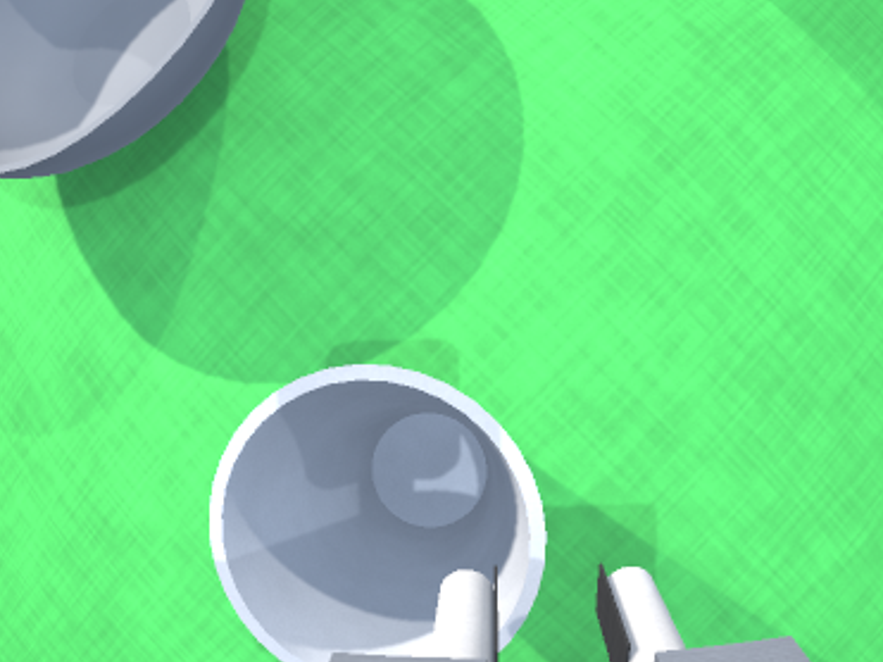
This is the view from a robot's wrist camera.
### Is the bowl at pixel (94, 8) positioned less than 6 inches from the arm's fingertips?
No

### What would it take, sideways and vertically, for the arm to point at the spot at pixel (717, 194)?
Right: 3.1 inches, up: 3.5 inches

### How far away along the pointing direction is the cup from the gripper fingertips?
3.5 inches

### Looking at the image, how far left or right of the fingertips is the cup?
Left: 2.0 inches

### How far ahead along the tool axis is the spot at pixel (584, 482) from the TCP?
4.4 inches

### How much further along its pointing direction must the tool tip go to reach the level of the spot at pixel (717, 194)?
5.3 inches

